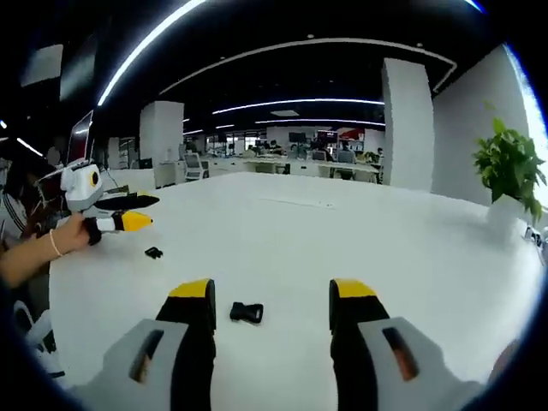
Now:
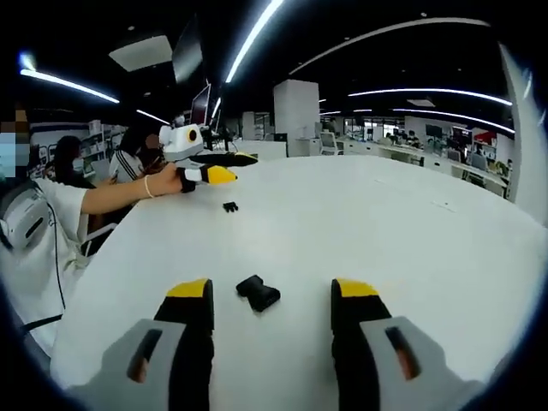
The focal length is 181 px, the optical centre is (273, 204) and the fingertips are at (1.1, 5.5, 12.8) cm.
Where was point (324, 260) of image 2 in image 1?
[264, 281]
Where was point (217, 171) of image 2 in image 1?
[131, 217]
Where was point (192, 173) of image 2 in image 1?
[104, 223]
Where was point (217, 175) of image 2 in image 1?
[132, 222]
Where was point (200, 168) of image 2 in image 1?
[112, 215]
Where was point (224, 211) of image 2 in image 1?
[150, 258]
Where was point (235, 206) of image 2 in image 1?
[158, 251]
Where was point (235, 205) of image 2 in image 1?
[157, 249]
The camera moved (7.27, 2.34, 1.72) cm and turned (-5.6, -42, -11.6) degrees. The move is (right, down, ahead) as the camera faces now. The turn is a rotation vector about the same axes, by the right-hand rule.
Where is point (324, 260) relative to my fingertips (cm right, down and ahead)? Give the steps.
Match in image 1: (264, 281)
Lens distortion: too large to triangulate
Depth ≈ 16.3 cm
Right of the camera ≈ 5.0 cm
Down from the camera ≈ 5.4 cm
Offset = (right, down, depth) - fingertips = (5.0, 5.4, 16.3) - (1.1, 5.5, 12.8) = (3.9, -0.1, 3.5) cm
Between the fingers? no
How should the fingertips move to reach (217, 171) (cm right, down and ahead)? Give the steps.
Match in image 1: (131, 217)
Lens distortion: too large to triangulate
Depth ≈ 29.1 cm
Right of the camera ≈ -9.5 cm
Down from the camera ≈ -5.5 cm
Offset = (right, down, depth) - fingertips = (-9.5, -5.5, 29.1) - (1.1, 5.5, 12.8) = (-10.6, -11.0, 16.3) cm
Between the fingers? no
